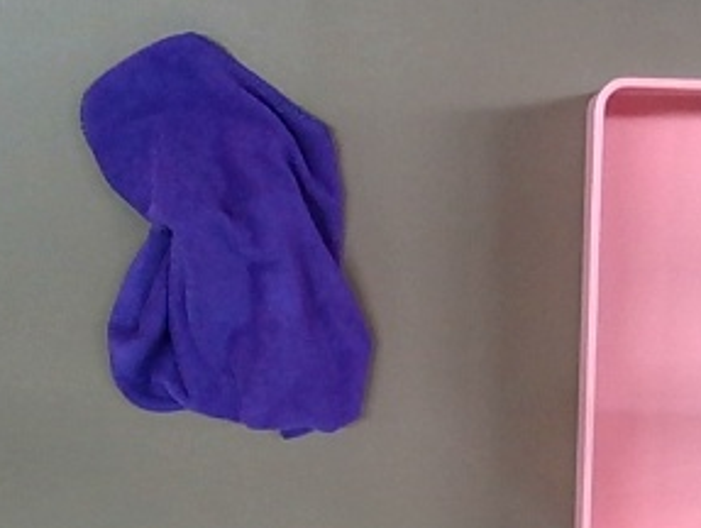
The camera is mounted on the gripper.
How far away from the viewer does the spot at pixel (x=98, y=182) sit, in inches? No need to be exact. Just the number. 23
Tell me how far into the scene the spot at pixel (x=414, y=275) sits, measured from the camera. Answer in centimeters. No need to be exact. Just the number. 57
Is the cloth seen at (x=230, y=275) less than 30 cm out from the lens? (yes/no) No
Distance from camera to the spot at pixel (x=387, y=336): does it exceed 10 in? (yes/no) Yes
